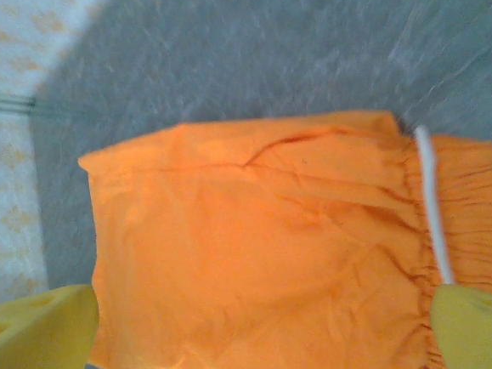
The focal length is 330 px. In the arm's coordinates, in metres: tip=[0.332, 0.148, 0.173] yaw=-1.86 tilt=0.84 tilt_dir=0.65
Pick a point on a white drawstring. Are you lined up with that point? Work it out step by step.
White drawstring: pixel (431, 212)
Going straight down, the gripper lands at: (410, 239)
Error right in the image ≈ 0.014 m
Error up in the image ≈ 0.018 m
Image right, in the arm's axes = (cos(yaw), sin(yaw)) = (cos(-1.86), sin(-1.86)) = (-0.285, -0.958)
Image up, in the arm's axes = (-sin(yaw), cos(yaw)) = (0.958, -0.285)
Move = error right · image right + error up · image up = 0.014 · (-0.285, -0.958) + 0.018 · (0.958, -0.285) = (0.013, -0.019) m
New position = tip + move = (0.332, 0.148) + (0.013, -0.019) = (0.345, 0.129) m
Distance to move = √(0.013² + (-0.019)²) = 0.023 m
Lined up (within 0.02 m)? 0.023 ≥ 0.02, so no
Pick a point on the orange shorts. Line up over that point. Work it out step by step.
Orange shorts: pixel (266, 255)
Going straight down, the gripper lands at: (410, 239)
Error right in the image ≈ -0.109 m
Error up in the image ≈ -0.026 m
Image right, in the arm's axes = (cos(yaw), sin(yaw)) = (cos(-1.86), sin(-1.86)) = (-0.285, -0.958)
Image up, in the arm's axes = (-sin(yaw), cos(yaw)) = (0.958, -0.285)
Move = error right · image right + error up · image up = -0.109 · (-0.285, -0.958) + (-0.026) · (0.958, -0.285) = (0.006, 0.112) m
New position = tip + move = (0.332, 0.148) + (0.006, 0.112) = (0.338, 0.260) m
Distance to move = √(0.006² + 0.112²) = 0.112 m
Lined up to begin with (within 0.02 m)? 0.112 ≥ 0.02, so no
